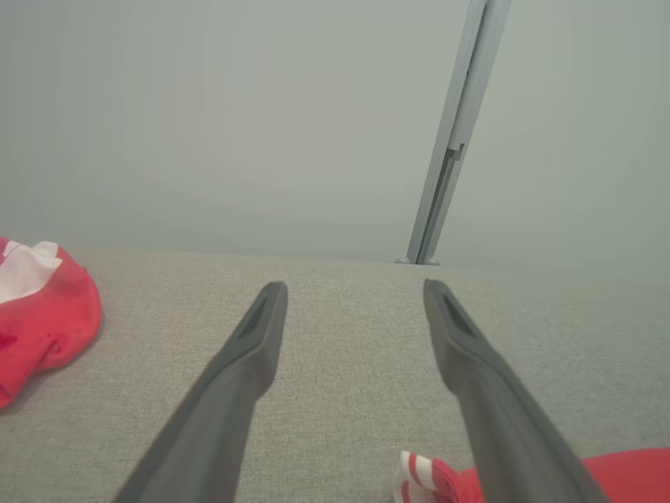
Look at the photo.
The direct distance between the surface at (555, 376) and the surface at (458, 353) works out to 0.271m.
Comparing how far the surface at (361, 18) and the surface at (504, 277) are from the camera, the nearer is the surface at (504, 277).
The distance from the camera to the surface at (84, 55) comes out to 0.530m.
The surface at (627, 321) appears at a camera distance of 0.393m.
